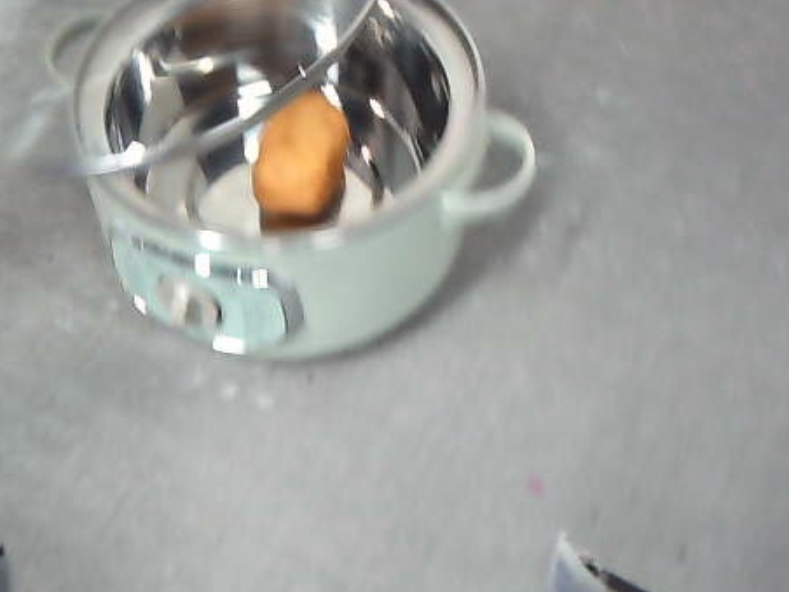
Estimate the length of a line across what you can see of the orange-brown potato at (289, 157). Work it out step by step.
Actual size ≈ 5.0 cm
Endpoints: (261, 153), (342, 165)
Size in the image = √((342 - 261)² + (165 - 153)²) = 82 px
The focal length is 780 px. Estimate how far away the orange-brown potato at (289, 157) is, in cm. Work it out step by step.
Distance = focal length × actual size / size in the image = 780 × 5.0 / 82 = 47.6 cm
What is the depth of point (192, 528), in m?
0.481
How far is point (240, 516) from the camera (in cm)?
48.3
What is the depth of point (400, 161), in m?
0.532
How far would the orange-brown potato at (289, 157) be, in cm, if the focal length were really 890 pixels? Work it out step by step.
Distance = focal length × actual size / size in the image = 890 × 5.0 / 82 = 54.3 cm
